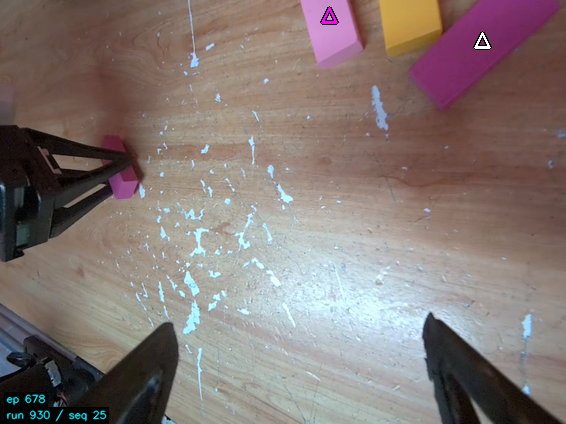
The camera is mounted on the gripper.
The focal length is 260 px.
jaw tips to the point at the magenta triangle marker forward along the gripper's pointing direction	0.132 metres
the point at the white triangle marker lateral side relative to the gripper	right
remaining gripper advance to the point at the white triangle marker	0.087 metres
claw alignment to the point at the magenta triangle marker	right 0.016 metres, up 0.107 metres
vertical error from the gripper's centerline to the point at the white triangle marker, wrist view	up 0.092 metres
